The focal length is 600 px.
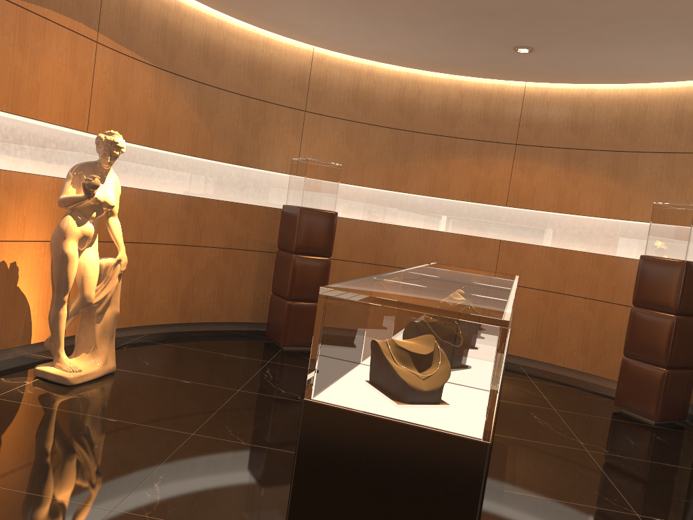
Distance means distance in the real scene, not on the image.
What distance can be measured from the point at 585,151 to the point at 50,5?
18.0 ft

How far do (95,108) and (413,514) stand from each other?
4465 mm

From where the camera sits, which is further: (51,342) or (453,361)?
(51,342)

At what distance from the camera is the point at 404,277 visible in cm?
272

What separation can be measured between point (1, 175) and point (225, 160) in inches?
98.3

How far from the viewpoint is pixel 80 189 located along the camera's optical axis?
14.0 ft

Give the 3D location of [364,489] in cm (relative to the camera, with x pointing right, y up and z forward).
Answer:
(6, -73, 191)

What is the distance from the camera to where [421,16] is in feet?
17.5

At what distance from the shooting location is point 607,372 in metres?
6.62

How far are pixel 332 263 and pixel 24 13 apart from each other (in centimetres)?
409

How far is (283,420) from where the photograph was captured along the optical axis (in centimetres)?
418

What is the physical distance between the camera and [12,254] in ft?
14.7

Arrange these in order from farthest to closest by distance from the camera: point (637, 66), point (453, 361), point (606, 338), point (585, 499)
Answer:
point (606, 338) > point (637, 66) > point (585, 499) > point (453, 361)

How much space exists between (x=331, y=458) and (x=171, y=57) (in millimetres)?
4893

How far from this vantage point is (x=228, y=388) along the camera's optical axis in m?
4.70

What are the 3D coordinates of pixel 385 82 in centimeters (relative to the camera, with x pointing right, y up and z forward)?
(47, 212, 720)

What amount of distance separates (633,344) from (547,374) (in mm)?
1406

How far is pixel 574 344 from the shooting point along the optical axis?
6852 mm

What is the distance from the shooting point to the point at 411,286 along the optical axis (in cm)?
236

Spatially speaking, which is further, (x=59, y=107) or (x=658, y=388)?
(x=658, y=388)

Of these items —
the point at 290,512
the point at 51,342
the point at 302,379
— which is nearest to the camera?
the point at 290,512

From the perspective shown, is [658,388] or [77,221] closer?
[77,221]

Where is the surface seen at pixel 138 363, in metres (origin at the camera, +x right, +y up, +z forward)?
(-1.74, -0.87, 5.03)
